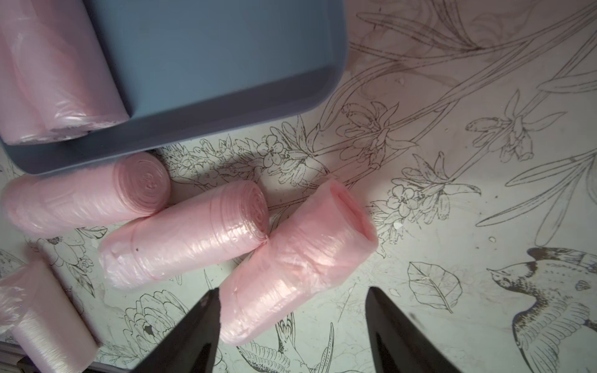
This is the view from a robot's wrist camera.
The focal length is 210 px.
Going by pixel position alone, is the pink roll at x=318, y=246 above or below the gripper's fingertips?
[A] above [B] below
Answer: A
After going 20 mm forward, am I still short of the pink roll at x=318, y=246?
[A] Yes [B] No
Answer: A
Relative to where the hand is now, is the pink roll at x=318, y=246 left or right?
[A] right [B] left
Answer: A
